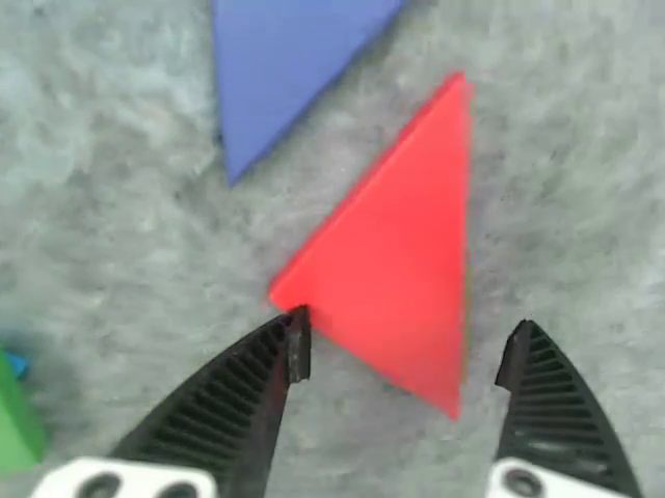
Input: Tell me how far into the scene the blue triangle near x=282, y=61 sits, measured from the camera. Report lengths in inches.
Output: about 3.5 inches
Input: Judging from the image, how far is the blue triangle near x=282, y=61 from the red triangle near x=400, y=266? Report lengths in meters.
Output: about 0.054 meters
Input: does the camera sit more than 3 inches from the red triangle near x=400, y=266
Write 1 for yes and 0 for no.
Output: 1
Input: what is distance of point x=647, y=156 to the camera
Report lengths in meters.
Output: about 0.117 meters
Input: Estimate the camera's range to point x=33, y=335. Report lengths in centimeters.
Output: about 12.0 centimeters
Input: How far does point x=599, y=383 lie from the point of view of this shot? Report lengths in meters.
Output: about 0.151 meters
